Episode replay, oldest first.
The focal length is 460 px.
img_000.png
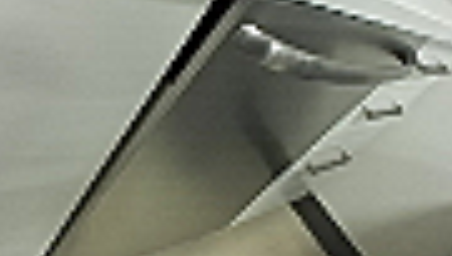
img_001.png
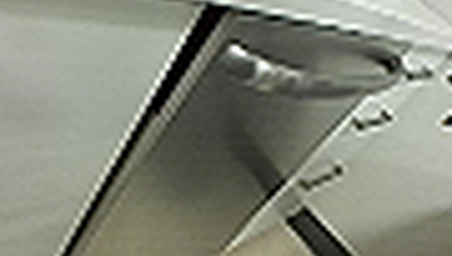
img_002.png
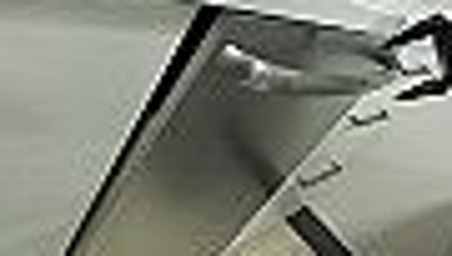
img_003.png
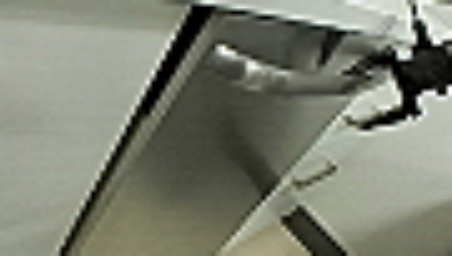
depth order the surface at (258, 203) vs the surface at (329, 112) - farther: The surface at (258, 203)
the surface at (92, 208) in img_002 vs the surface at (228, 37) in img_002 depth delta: 5 inches
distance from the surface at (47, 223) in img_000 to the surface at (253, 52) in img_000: 16 inches
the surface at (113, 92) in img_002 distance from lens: 17 inches
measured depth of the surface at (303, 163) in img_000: 48 inches
